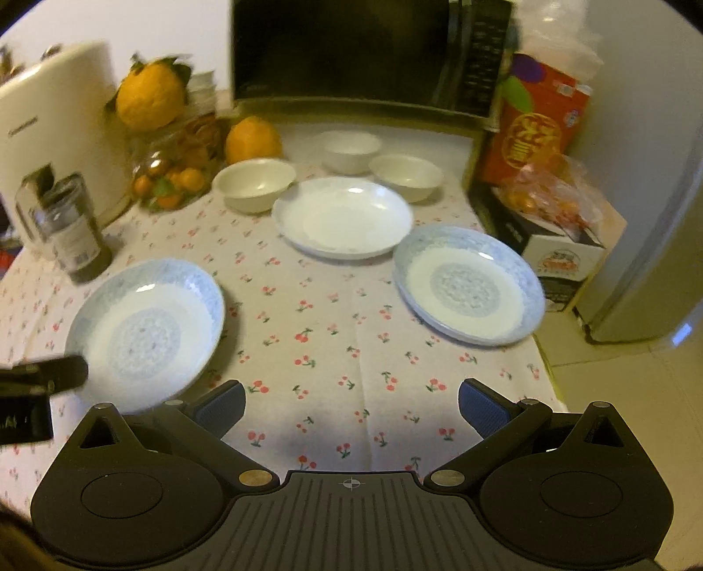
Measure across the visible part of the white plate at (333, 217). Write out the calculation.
Physical size ≈ 17.5 cm
Opposite edges: (272, 214), (412, 221)
Apparent size = sqrt((412 - 272)^2 + (221 - 214)^2) = 140 px
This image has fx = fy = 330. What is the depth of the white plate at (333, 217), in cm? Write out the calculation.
Distance from the camera = focal length * physical size / apparent size = 330 * 17.5 / 140 = 41.2 cm
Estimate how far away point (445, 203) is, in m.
0.485
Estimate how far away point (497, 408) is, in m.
0.097
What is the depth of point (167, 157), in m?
0.387
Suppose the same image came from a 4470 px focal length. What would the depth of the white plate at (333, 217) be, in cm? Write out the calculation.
Distance from the camera = focal length * physical size / apparent size = 4470 * 17.5 / 140 = 558.8 cm
